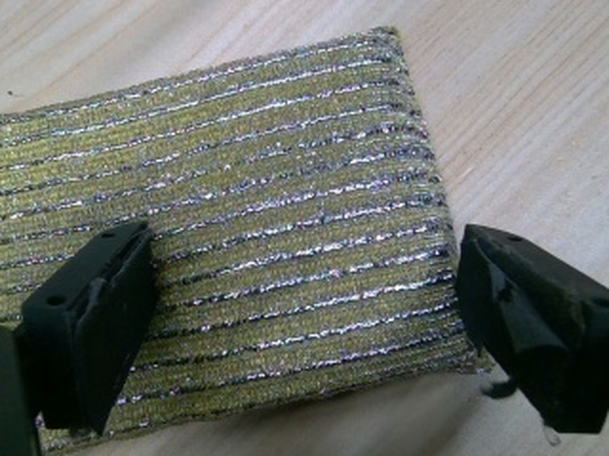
### which of pixel (145,356) and pixel (8,37) does the camera see from farther away
Pixel (8,37), by depth.

### What's the depth of pixel (332,371) in this frame?
Approximately 102 millimeters.

### how far away is pixel (446,293) from the camera in this shot
Estimated at 101 millimeters.

### How do pixel (145,291) and pixel (499,409) compare, which is closer to the camera?
Pixel (145,291) is the nearer one.

### Now find how far pixel (332,371) is from pixel (145,356).
~45 millimeters

### How far back from the lens is pixel (394,124)?
I'd estimate 114 millimeters.

### Pixel (145,291) from pixel (499,409), distance?
Roughly 92 millimeters.

